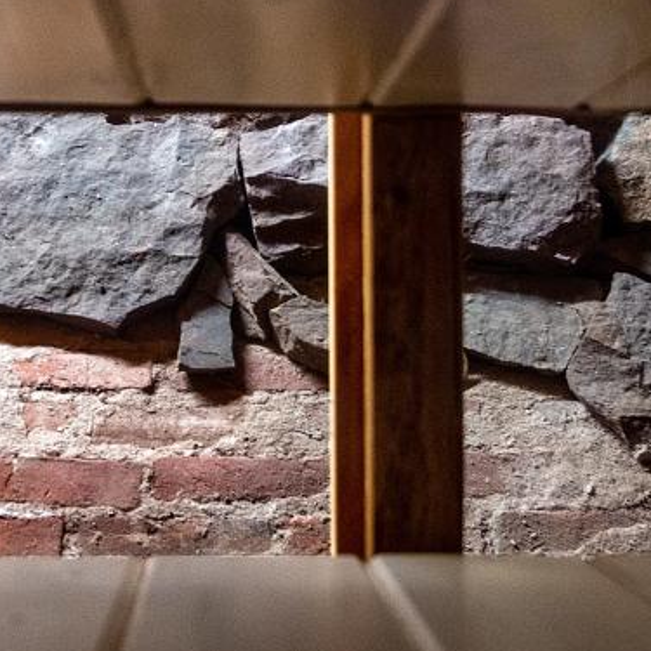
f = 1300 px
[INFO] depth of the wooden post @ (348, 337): 1.23 metres
